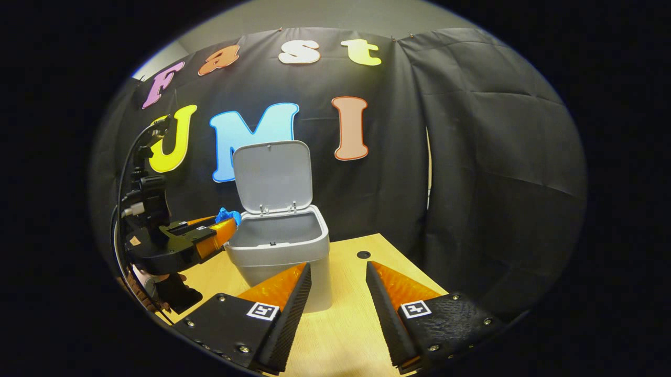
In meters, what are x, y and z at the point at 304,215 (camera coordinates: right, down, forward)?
(-0.082, 0.064, 0.414)

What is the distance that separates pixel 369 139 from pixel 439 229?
51.1 cm

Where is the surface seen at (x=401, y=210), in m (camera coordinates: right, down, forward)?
(0.293, 0.088, 0.707)

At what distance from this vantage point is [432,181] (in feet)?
1.977

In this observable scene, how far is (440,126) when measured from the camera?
51.6 centimetres

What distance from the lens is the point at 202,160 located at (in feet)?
1.503

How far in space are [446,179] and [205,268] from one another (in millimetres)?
1006

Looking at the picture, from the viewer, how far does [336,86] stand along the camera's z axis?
0.535 meters

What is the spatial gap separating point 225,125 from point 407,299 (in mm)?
671

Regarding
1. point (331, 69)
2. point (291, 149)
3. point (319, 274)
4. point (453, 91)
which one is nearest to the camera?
point (319, 274)

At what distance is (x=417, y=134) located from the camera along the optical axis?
1.985 feet

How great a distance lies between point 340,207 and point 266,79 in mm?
667

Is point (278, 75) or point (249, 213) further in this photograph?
point (278, 75)

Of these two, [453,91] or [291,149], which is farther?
[453,91]

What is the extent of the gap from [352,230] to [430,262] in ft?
1.335

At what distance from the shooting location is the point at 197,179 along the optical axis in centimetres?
46.8

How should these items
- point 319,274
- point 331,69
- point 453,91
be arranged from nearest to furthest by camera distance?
point 319,274
point 453,91
point 331,69

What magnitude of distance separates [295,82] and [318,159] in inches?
14.47

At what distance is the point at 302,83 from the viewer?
0.498m

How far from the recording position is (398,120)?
0.621 metres

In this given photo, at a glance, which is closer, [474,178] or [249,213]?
[249,213]

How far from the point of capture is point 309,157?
1.243ft

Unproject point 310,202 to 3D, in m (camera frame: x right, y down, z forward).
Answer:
(-0.067, 0.027, 0.415)
